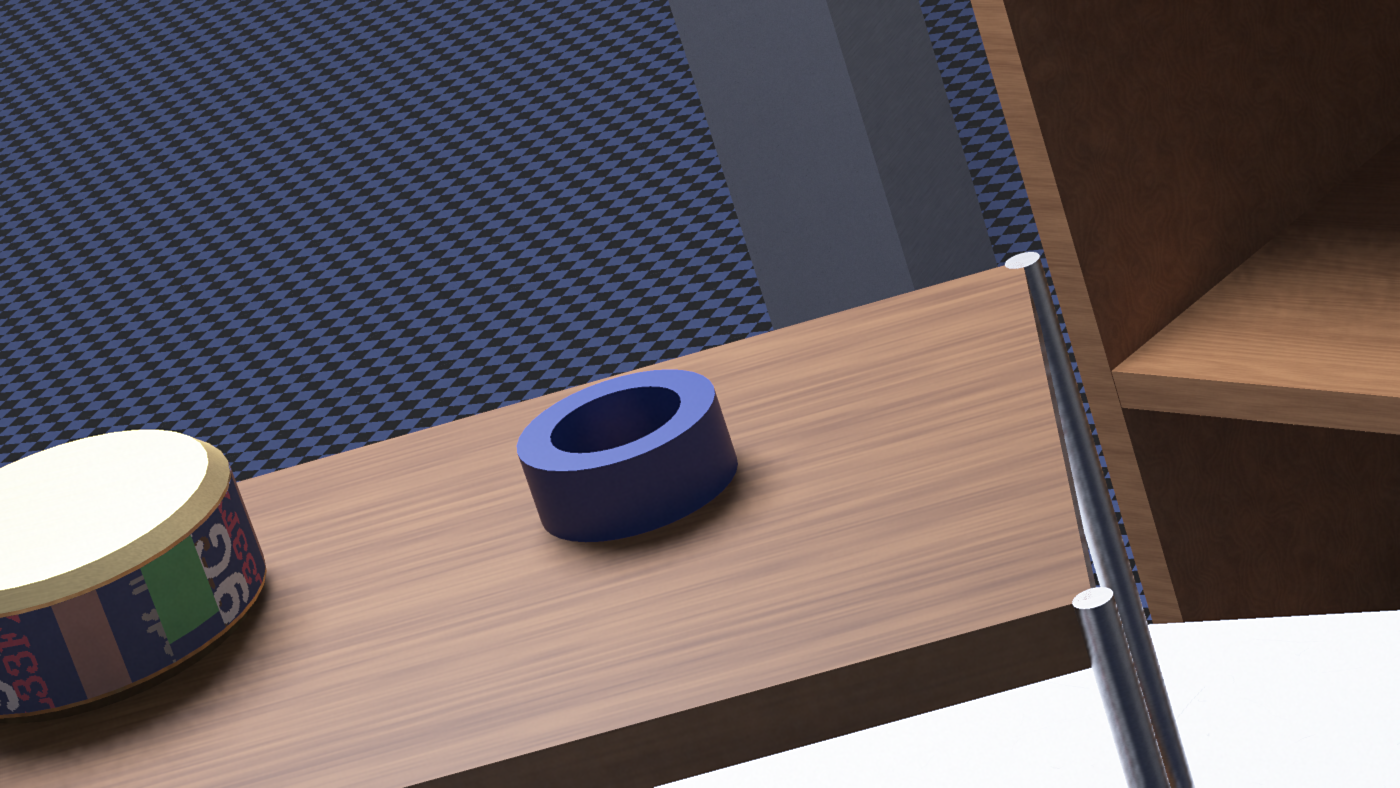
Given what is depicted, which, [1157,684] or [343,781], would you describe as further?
[1157,684]

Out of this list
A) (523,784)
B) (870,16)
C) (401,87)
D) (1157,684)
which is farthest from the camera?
(401,87)

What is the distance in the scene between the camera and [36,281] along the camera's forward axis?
16.114ft

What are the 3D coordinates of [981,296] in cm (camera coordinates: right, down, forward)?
(6.9, -2.4, 117.7)

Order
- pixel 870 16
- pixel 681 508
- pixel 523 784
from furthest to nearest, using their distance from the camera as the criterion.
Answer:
pixel 870 16
pixel 681 508
pixel 523 784

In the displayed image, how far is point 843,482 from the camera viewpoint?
1105mm

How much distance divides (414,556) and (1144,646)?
0.668ft

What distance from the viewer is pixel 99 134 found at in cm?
527.5

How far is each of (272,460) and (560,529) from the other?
3208mm

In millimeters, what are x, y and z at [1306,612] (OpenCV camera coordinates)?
(262, 95, 2087)

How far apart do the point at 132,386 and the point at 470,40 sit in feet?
2.554

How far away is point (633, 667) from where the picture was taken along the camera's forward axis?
1052mm

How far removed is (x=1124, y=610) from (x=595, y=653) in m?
0.207

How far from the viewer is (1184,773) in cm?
124.4

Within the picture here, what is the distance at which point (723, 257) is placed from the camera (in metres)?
4.425

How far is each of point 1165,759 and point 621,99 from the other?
12.038 ft

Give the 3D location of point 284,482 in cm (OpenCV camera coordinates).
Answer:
(-10.3, 2.2, 120.1)

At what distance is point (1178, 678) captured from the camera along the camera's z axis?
149.0 cm

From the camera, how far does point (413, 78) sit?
5.133 metres

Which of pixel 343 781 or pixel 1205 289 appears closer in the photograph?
pixel 343 781

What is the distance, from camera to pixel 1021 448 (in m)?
1.093

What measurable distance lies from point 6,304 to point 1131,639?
3.742m

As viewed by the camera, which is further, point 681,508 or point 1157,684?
point 1157,684
